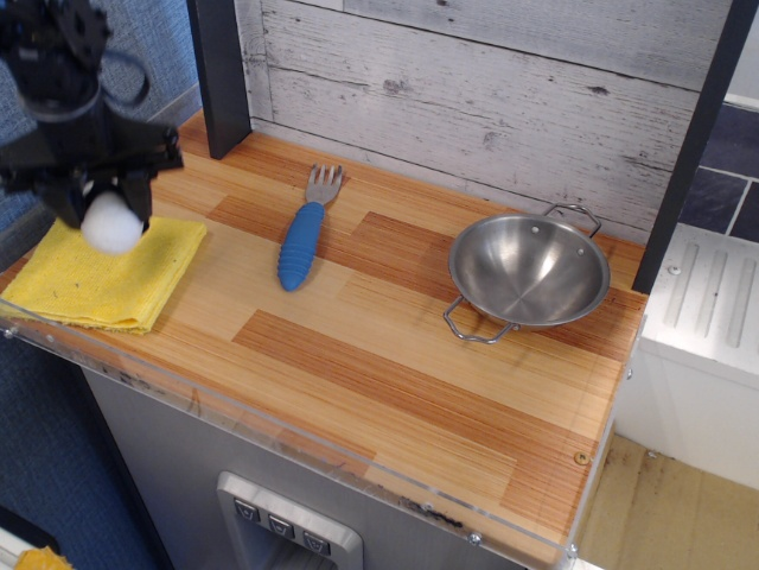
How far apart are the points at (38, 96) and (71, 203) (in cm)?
8.6
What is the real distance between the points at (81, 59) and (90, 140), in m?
0.06
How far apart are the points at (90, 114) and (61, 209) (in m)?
0.08
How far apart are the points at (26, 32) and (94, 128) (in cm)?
5.8
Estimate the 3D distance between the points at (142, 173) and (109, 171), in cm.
2.1
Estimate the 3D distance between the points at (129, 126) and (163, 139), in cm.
2.1
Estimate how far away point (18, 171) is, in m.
0.41
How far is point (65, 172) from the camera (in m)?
0.42
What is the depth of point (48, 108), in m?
0.36
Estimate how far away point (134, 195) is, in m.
0.43
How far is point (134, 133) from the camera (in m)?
0.41
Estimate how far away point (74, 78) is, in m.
0.35
